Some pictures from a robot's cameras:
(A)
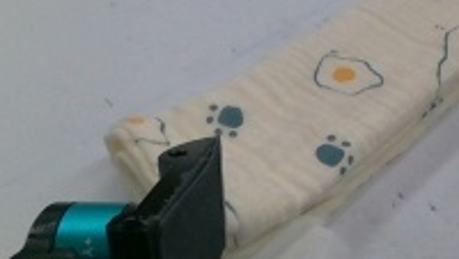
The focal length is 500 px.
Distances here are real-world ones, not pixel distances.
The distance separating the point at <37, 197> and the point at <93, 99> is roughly 5.3 centimeters.
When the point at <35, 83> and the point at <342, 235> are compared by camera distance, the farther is the point at <35, 83>.
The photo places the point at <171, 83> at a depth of 24.1 centimeters.
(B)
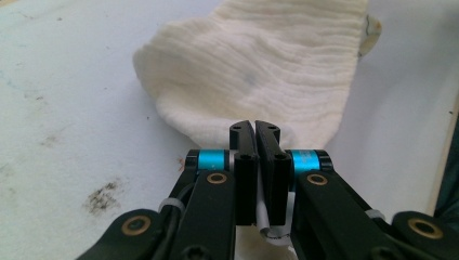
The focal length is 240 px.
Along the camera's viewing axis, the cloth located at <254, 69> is 16.9 centimeters out.
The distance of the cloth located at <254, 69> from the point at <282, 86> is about 2.4 centimeters.
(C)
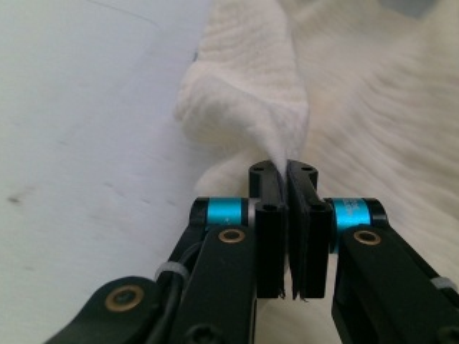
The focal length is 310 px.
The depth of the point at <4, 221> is 17.6 centimeters.
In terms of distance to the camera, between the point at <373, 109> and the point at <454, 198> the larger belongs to the point at <373, 109>.
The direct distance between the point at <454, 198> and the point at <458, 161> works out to 2.6 centimeters.
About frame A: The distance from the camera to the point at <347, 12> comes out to 24.4 centimeters.
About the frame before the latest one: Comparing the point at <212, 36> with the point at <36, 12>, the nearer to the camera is the point at <212, 36>.
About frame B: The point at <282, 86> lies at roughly 17.2 centimeters from the camera.
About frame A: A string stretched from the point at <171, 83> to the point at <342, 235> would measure 10.8 centimeters.
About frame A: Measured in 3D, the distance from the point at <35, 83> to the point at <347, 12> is 14.8 centimeters.
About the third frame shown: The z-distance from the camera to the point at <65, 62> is 24.1 centimeters.
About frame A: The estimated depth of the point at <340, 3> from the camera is 28.5 centimeters.
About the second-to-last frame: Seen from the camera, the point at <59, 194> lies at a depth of 15.7 centimeters.
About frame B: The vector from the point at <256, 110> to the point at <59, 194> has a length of 14.5 centimeters.
